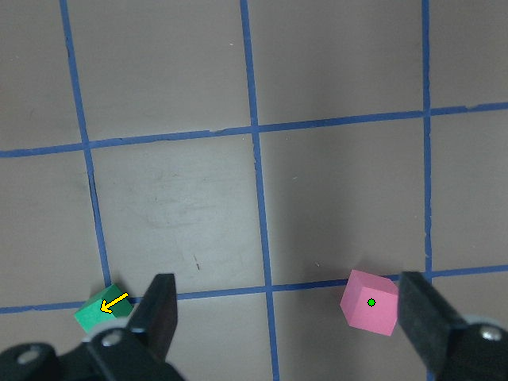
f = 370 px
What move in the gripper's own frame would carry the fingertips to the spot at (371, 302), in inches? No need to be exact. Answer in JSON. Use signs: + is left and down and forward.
{"left_in": -5, "down_in": 7, "forward_in": 12}
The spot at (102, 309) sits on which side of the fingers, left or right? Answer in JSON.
{"answer": "left"}
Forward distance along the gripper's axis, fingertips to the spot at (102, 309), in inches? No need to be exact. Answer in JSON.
{"answer_in": 12}
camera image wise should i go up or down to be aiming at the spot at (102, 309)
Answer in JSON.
{"answer": "down"}
